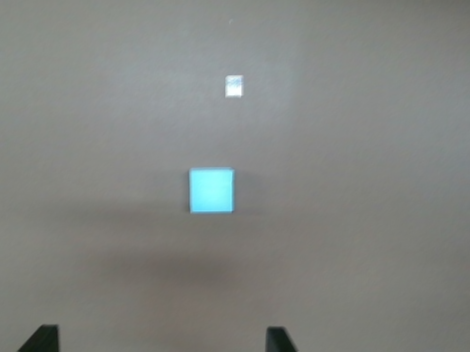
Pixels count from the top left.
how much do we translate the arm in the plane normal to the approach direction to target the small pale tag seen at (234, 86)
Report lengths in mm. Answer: right by 83 millimetres, up by 203 millimetres
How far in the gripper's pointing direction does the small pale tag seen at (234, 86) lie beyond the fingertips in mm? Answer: 390 millimetres
